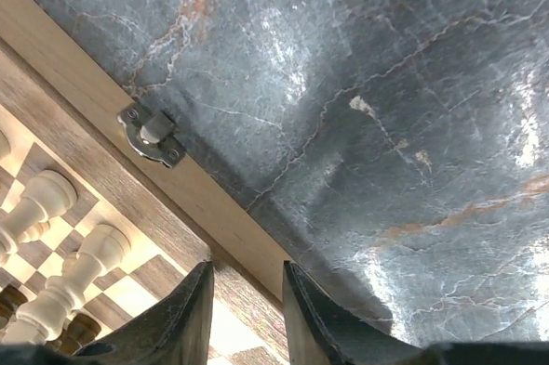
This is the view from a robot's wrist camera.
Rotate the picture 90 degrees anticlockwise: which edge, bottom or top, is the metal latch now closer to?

bottom

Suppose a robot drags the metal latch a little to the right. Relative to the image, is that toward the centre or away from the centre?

toward the centre

